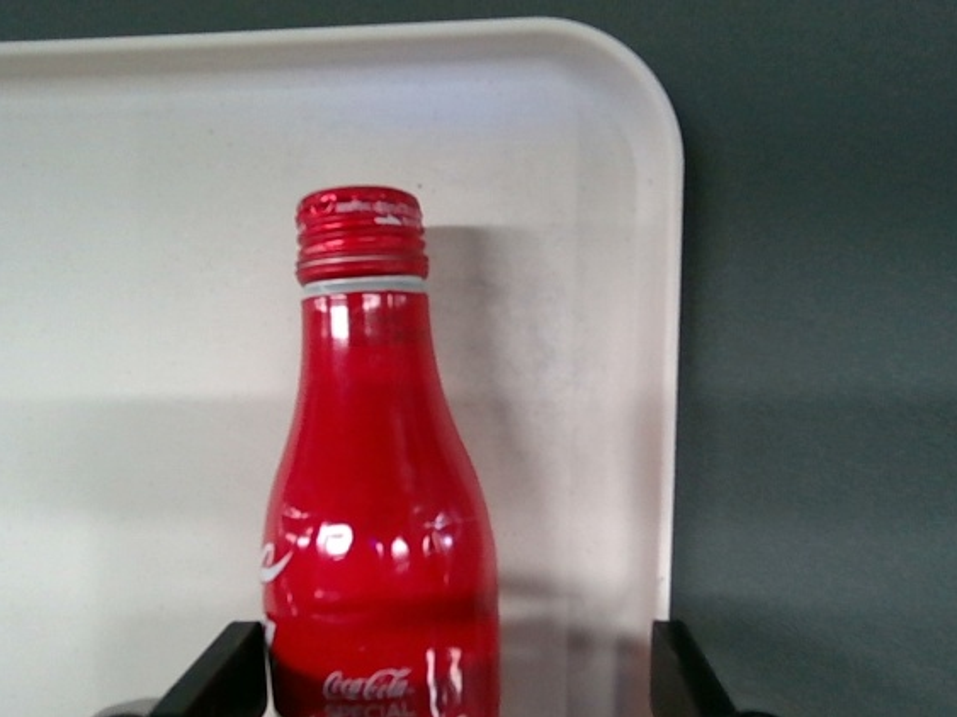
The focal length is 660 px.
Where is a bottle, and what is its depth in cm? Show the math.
Location: (385, 563)
Edge pixels: (270, 506), (482, 498)
Size in the image = √((482 − 270)² + (506 − 498)²) = 212 px
Real size ≈ 4.5 cm
Depth = focal length × real size / size in the image = 660 × 4.5 / 212 = 14.0 cm
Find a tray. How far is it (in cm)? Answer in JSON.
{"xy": [145, 255], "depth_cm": 18.4}
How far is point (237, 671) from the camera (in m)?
0.126
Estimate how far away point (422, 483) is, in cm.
13.5
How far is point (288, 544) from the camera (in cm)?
13.2
